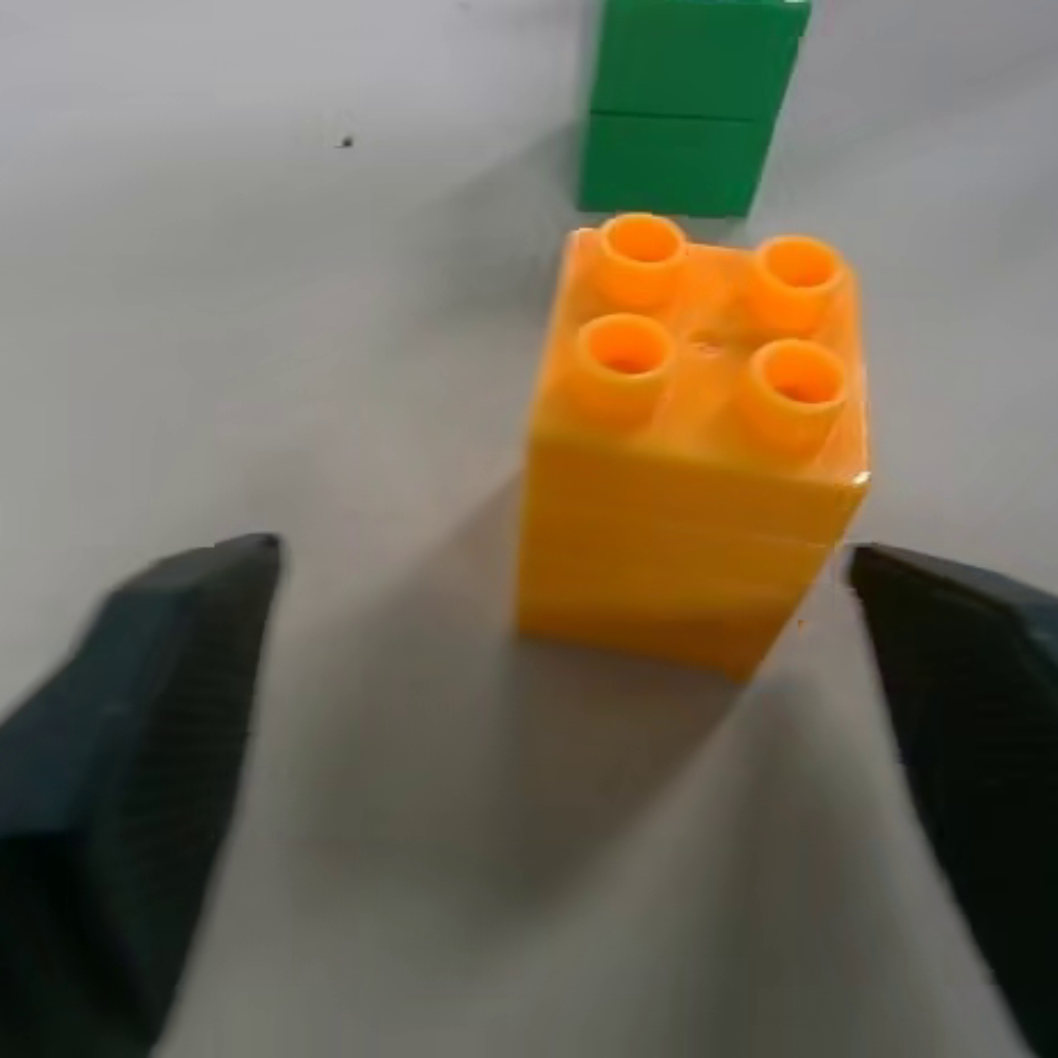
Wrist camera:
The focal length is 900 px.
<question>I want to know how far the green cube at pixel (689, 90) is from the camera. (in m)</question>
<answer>0.141 m.</answer>
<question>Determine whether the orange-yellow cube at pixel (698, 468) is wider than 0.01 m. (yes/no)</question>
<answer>Yes.</answer>
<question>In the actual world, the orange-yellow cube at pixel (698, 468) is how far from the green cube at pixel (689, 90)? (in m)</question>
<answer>0.086 m.</answer>
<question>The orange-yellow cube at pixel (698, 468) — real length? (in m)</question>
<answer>0.047 m.</answer>
